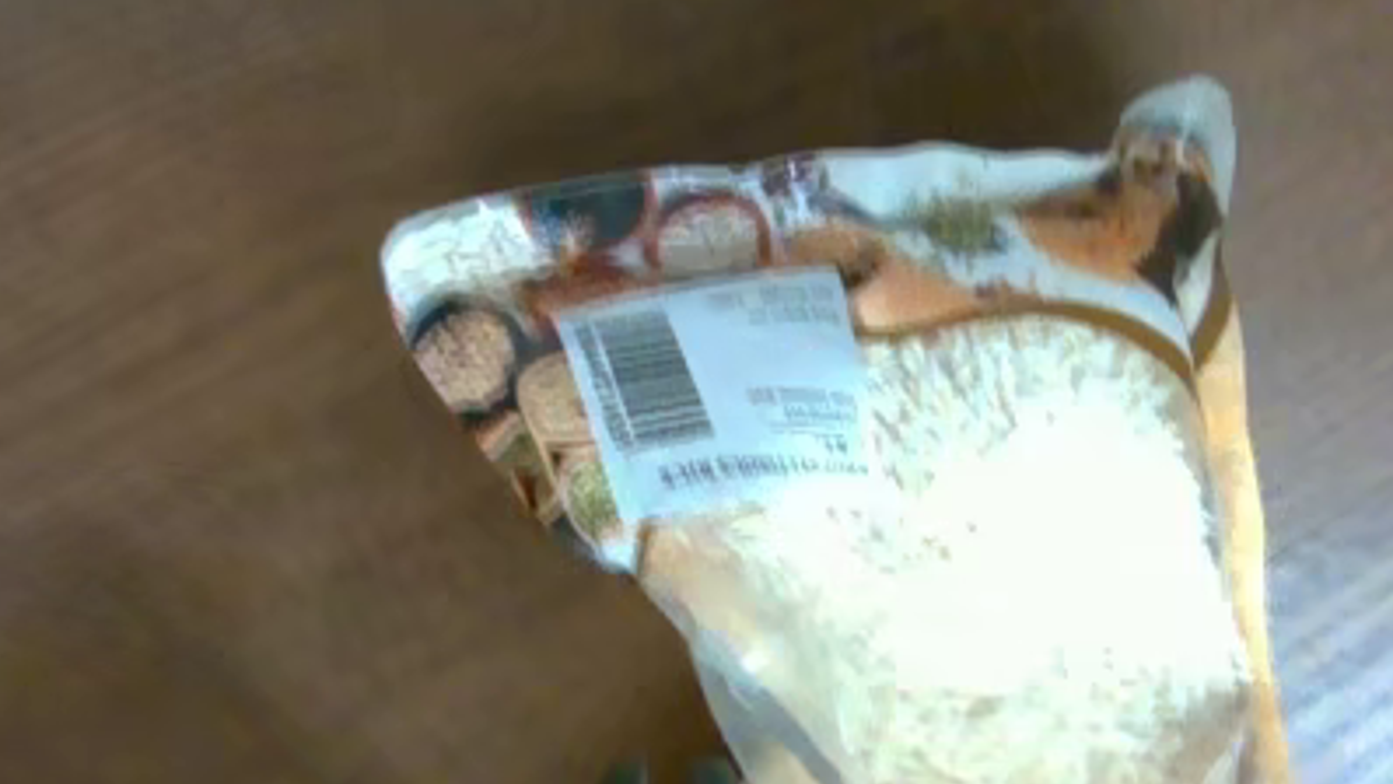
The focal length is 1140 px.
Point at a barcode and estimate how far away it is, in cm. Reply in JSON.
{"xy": [638, 365], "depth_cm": 16.6}
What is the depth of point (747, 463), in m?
0.168
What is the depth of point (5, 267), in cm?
18.0
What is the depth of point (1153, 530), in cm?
18.1
